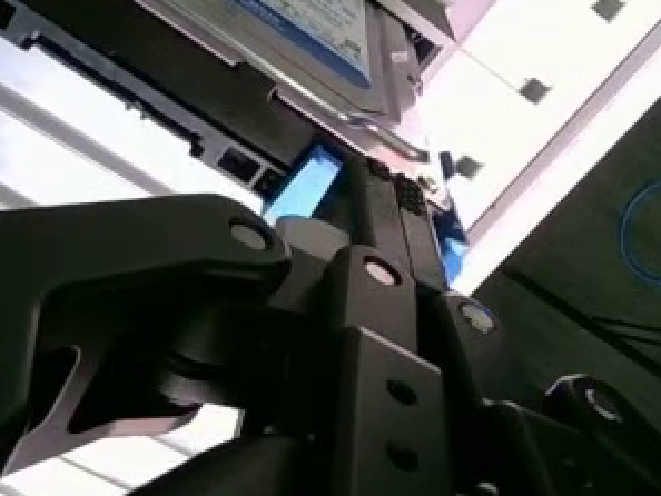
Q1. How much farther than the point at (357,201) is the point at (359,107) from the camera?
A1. approx. 5.1 centimetres

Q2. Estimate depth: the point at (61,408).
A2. approx. 10.3 centimetres

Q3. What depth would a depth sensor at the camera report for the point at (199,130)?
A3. approx. 18.1 centimetres

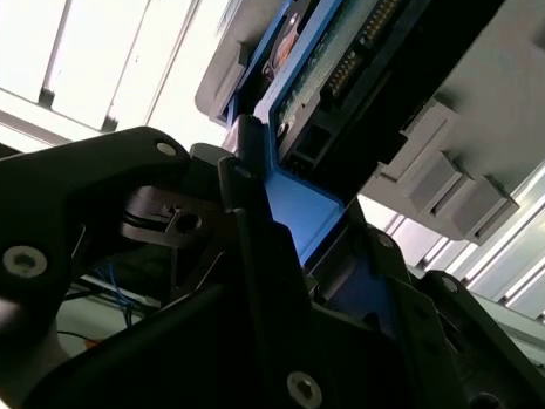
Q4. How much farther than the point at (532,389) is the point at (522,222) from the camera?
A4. approx. 22.8 centimetres

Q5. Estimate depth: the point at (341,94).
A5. approx. 11.8 centimetres

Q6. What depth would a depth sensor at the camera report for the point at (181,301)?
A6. approx. 8.0 centimetres

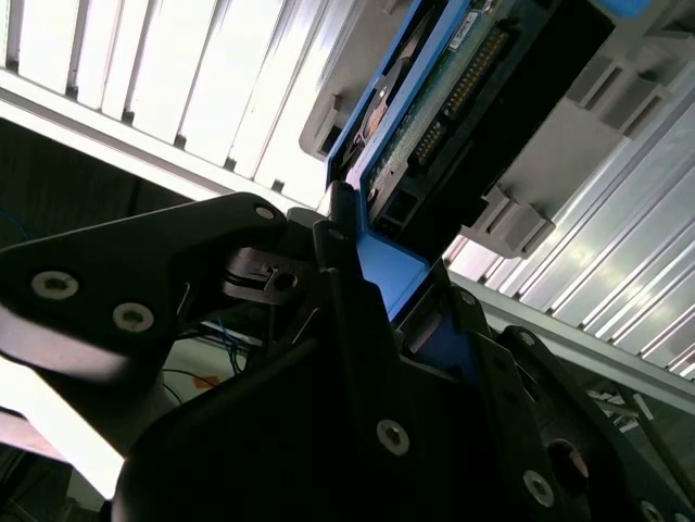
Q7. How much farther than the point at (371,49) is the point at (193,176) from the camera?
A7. approx. 6.0 centimetres

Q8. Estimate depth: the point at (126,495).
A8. approx. 5.1 centimetres

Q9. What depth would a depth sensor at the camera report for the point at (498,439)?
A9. approx. 7.4 centimetres

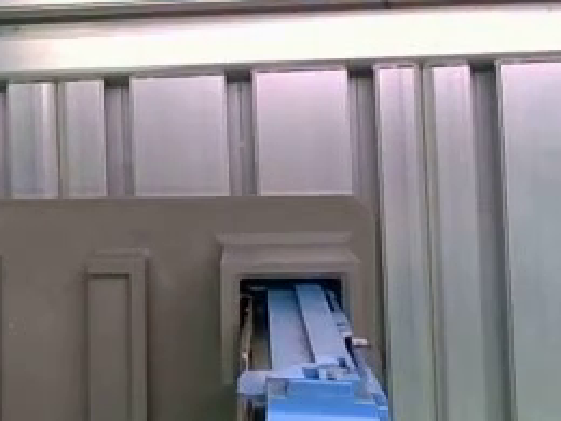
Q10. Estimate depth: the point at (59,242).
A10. approx. 26.8 centimetres

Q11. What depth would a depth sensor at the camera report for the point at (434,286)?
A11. approx. 28.3 centimetres

